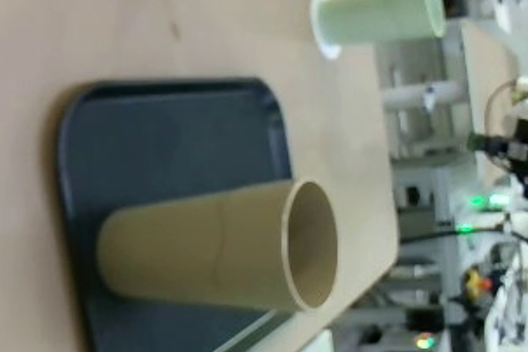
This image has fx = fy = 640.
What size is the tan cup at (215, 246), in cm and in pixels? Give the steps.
Real size ≈ 16.7 cm
Endpoints: (98, 246), (336, 246)
Size in pixels = 336 − 98 = 238 px
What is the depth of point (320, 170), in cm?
81.6
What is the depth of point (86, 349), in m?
0.44
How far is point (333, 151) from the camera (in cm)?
85.2
